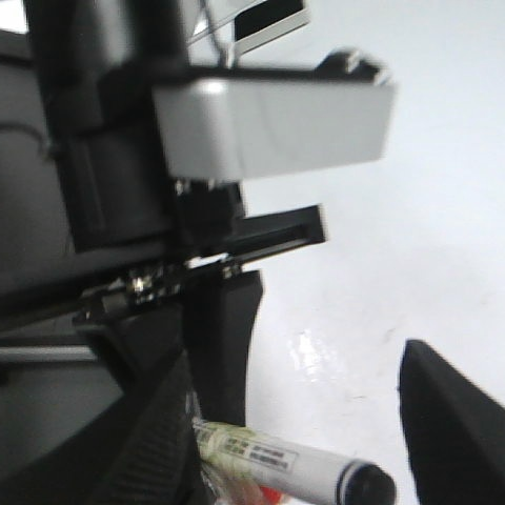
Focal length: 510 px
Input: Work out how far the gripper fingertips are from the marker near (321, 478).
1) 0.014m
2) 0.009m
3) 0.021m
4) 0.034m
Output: 4)
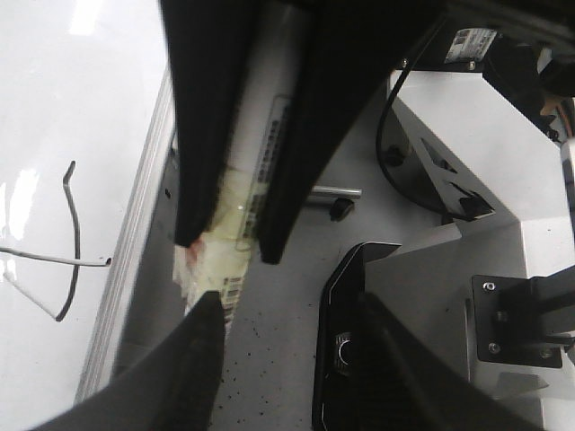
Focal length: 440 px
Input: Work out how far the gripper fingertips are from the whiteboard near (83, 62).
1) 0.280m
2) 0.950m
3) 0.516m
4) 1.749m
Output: 1)
